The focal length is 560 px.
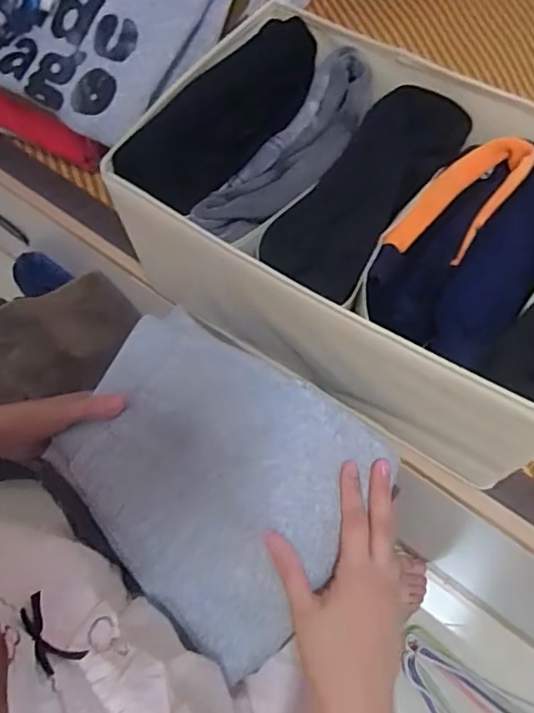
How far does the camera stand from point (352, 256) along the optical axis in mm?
458

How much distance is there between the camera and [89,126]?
0.57 metres

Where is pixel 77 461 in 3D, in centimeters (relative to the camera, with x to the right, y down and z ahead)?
(-15.6, 8.6, 46.3)

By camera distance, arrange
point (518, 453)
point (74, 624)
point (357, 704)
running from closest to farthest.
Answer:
point (74, 624) → point (357, 704) → point (518, 453)

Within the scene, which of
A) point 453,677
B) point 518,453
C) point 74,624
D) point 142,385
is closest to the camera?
point 74,624

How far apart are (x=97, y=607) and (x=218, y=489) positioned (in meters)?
0.12

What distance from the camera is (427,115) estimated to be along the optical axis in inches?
19.37

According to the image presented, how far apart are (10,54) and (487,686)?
947 mm

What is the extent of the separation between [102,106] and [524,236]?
0.42m

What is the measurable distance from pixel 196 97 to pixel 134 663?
16.66 inches

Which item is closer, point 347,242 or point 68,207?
point 347,242

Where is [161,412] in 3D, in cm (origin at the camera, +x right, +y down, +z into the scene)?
(-8.4, 4.4, 44.5)

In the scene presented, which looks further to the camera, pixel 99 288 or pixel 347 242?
pixel 99 288

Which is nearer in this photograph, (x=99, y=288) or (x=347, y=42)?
(x=347, y=42)

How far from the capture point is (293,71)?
495 millimetres

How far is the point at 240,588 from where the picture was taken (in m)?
0.41

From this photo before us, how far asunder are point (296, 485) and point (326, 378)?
4.72 inches

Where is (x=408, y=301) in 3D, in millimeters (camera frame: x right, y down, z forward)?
(110, -43, 436)

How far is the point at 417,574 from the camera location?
0.81m

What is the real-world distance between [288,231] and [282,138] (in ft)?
0.27

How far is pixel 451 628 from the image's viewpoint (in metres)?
0.79

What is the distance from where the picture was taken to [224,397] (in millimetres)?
439

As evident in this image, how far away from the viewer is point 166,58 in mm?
556
